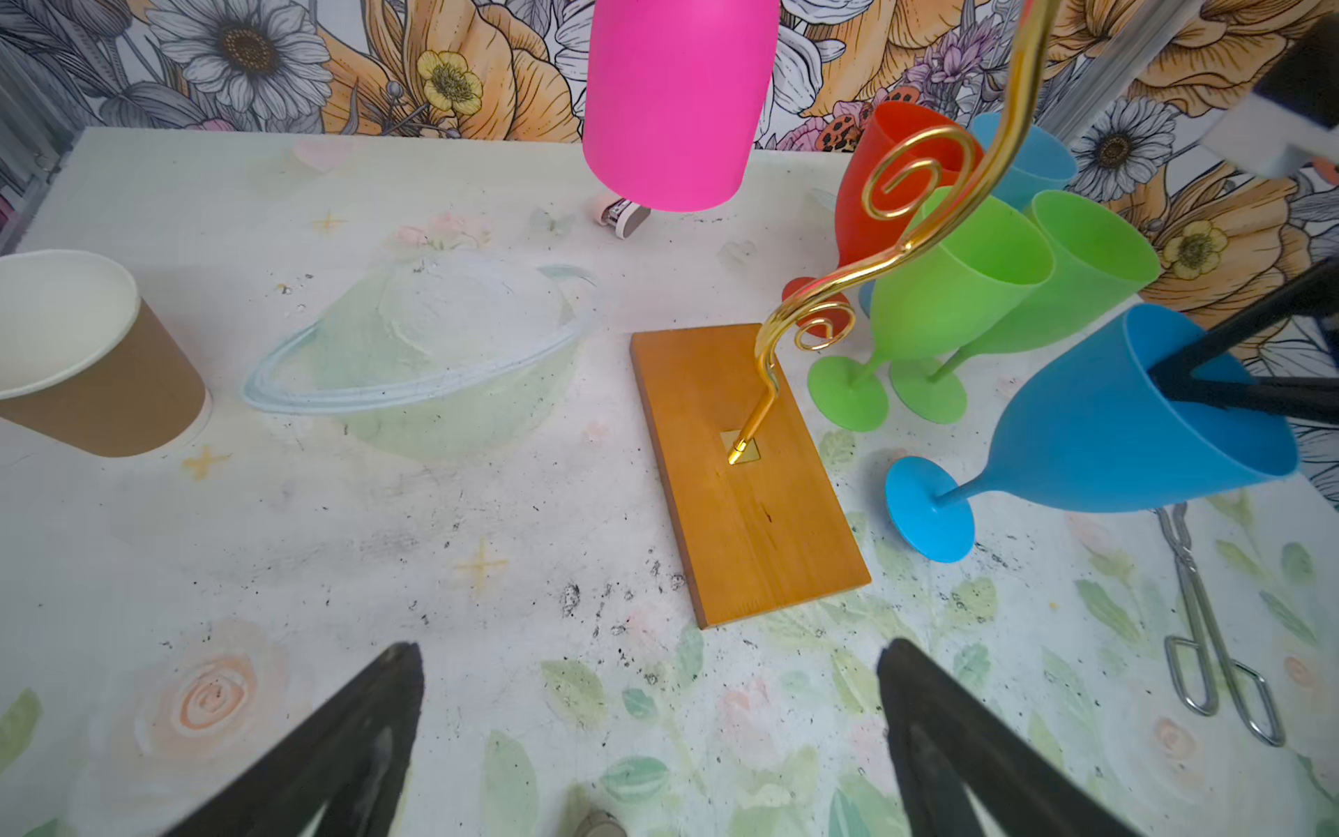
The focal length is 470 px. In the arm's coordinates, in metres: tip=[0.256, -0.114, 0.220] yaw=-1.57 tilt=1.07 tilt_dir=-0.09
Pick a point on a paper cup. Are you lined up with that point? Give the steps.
Paper cup: pixel (100, 381)
Spot straight below the gripper: (585, 721)
Error right in the picture ≈ -0.255 m
Error up in the picture ≈ 0.132 m
Picture right, in the arm's axes = (cos(yaw), sin(yaw)) = (cos(-1.57), sin(-1.57)) = (0.001, -1.000)
Picture up, in the arm's axes = (-sin(yaw), cos(yaw)) = (1.000, 0.001)
Move = error right * picture right + error up * picture up = -0.255 * (0.001, -1.000) + 0.132 * (1.000, 0.001) = (0.132, 0.255) m
New position = tip + move = (0.256, -0.114) + (0.132, 0.255) = (0.388, 0.141) m
Distance to move = sqrt(0.132^2 + 0.255^2) = 0.287 m
Lined up (within 0.02 m)? 0.287 >= 0.02, so no
